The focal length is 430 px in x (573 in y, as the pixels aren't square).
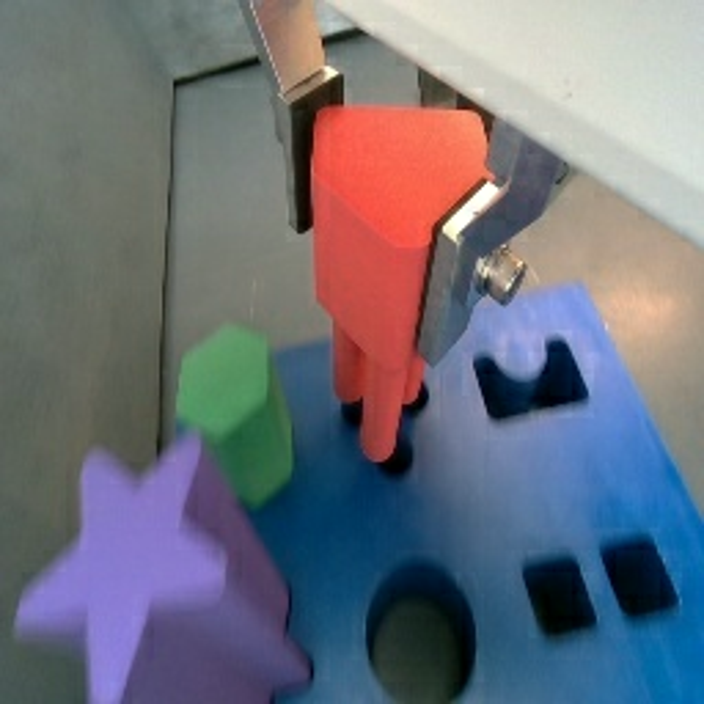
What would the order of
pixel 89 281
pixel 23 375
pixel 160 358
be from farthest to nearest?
1. pixel 160 358
2. pixel 89 281
3. pixel 23 375

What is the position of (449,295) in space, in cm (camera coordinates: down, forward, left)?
(-1.2, 11.3, -2.8)

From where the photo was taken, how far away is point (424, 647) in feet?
0.659

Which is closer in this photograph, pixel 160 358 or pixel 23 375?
pixel 23 375

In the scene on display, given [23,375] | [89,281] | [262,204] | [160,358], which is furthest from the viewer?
[262,204]

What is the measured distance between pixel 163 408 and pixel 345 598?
174 mm

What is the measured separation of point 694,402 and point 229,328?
10.64 inches

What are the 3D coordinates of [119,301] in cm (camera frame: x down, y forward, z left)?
(-2.8, 29.8, 15.6)

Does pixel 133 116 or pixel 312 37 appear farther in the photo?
pixel 133 116

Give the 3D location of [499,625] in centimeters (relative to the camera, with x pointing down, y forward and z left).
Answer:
(7.9, 16.7, -6.1)

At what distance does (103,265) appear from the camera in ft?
0.988

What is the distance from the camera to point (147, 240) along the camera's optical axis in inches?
13.55

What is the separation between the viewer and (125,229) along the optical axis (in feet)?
1.087

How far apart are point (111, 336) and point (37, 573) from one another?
12.0 centimetres

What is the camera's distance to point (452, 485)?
0.195 m

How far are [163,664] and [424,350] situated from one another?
9.2cm

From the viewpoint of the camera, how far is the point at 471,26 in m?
0.071

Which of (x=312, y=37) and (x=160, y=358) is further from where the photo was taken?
(x=160, y=358)

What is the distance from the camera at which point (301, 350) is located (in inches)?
9.43

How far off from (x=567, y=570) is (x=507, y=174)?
14.5cm

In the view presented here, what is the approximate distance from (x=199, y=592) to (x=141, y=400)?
0.217 meters

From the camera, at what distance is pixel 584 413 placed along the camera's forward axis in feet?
0.670

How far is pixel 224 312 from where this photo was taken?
0.326m
